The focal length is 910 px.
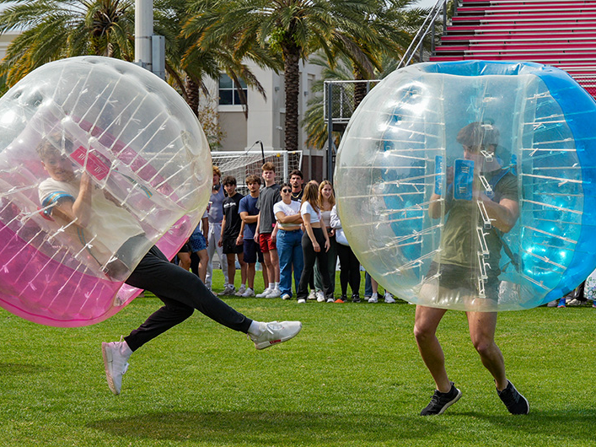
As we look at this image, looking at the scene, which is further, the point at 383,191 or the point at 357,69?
the point at 357,69

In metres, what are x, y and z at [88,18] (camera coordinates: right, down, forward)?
(-5.16, -5.05, 22.46)

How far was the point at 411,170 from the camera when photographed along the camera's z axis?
4369mm

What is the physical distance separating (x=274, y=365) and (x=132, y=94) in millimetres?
3216

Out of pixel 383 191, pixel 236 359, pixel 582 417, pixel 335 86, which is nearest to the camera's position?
pixel 383 191

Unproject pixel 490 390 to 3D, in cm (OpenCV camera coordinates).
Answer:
(133, 116, 624)

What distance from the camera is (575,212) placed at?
4.36 metres

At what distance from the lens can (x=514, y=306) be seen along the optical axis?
179 inches

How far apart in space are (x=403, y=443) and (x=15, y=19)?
2172 centimetres

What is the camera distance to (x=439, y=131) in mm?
4337

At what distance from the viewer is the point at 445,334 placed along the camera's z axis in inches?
365

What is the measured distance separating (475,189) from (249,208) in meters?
9.38

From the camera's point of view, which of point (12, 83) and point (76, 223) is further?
point (12, 83)

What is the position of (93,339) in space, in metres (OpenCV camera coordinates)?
(-1.99, 1.13, 8.92)

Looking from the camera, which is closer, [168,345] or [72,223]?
[72,223]

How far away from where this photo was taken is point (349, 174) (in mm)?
4615

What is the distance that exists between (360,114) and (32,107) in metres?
1.68

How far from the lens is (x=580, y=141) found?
4.39 m

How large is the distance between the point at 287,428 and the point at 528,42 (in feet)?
73.5

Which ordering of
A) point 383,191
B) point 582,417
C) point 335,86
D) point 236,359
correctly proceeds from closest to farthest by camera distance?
point 383,191 → point 582,417 → point 236,359 → point 335,86

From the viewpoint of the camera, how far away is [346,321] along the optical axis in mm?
10402

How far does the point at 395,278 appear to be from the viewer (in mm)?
4620

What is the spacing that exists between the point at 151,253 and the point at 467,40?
22176 millimetres
